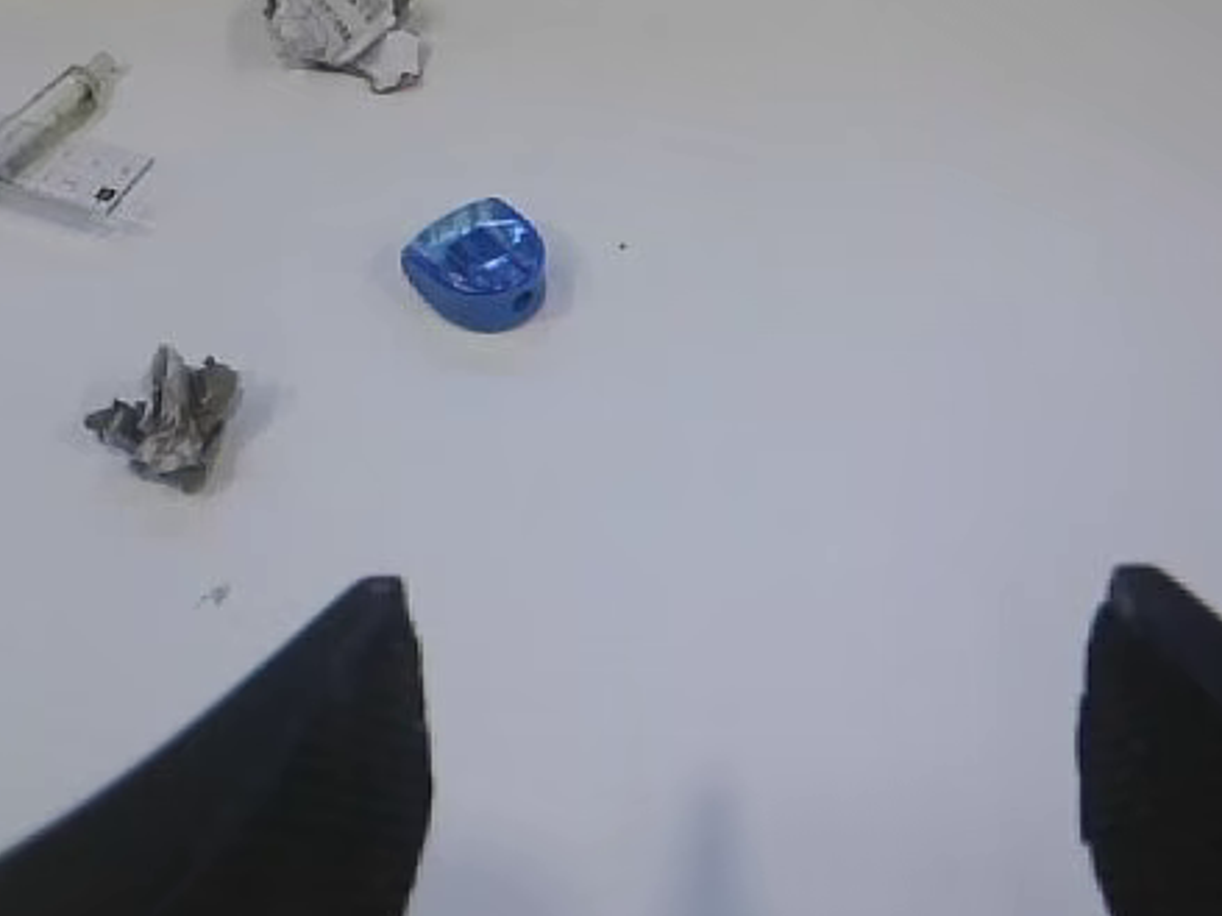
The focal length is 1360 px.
- Would you mind estimating how wide the blue pencil sharpener is?
- 4.1 centimetres
- depth from camera for the blue pencil sharpener
- 40.6 centimetres
